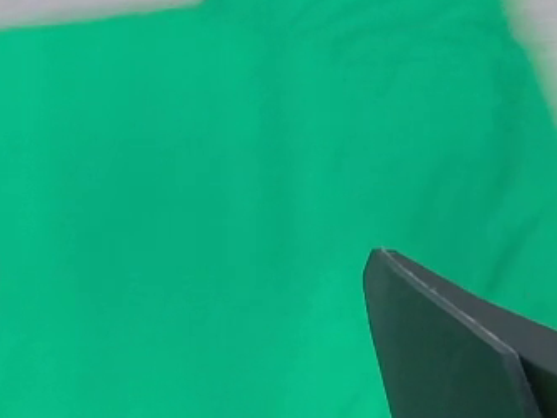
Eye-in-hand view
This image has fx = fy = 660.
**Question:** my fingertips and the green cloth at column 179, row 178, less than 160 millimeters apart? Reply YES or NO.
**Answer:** NO

